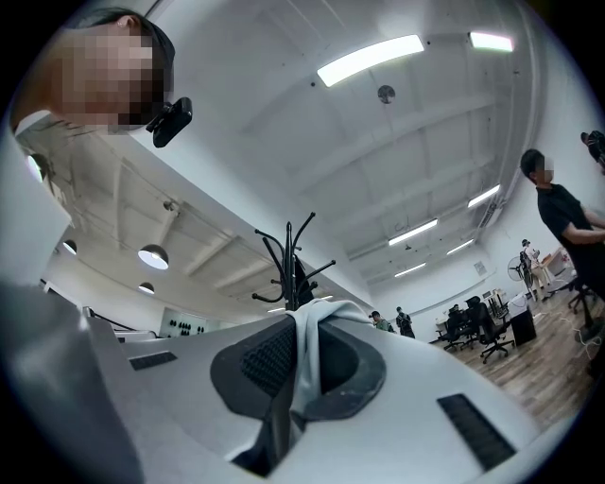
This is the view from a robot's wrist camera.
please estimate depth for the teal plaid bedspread I don't see the teal plaid bedspread anywhere in the frame.
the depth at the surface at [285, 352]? Approx. 0.06 m
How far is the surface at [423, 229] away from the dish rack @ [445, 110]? I can't spot any dish rack.
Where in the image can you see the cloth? [306, 360]
